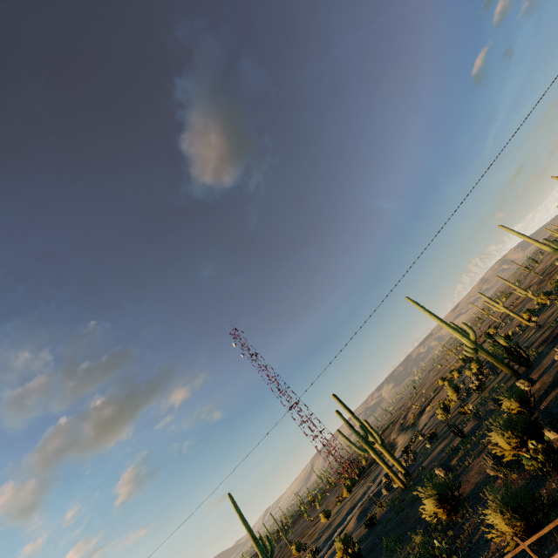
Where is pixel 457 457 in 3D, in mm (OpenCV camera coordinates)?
(12861, 12861, 20125)

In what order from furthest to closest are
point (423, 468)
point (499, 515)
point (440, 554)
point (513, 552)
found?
point (423, 468) → point (440, 554) → point (499, 515) → point (513, 552)

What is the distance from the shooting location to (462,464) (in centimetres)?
1836

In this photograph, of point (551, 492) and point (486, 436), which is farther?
point (486, 436)

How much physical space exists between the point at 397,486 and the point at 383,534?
801 centimetres

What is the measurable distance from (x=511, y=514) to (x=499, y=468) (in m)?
6.00

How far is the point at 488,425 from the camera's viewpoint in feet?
63.5

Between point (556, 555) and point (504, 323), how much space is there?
81.4m

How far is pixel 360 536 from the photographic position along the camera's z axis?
23.9m

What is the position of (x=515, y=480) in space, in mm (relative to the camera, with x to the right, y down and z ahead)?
(9896, 8438, 11664)

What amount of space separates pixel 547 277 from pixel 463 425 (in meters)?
79.3

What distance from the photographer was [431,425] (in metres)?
41.7

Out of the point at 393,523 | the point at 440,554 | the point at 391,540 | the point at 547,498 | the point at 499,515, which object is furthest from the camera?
the point at 393,523

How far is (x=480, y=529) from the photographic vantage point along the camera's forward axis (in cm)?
1098

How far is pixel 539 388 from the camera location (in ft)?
58.3

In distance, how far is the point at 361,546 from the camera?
71.7 ft

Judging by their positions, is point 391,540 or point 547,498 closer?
point 547,498

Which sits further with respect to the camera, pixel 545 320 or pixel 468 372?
pixel 468 372

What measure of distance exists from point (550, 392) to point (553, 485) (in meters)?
8.70

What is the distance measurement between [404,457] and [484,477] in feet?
79.6

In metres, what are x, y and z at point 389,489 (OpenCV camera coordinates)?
(11.12, 21.24, 28.14)

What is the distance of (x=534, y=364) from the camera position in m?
22.6

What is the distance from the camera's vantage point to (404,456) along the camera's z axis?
3478 cm
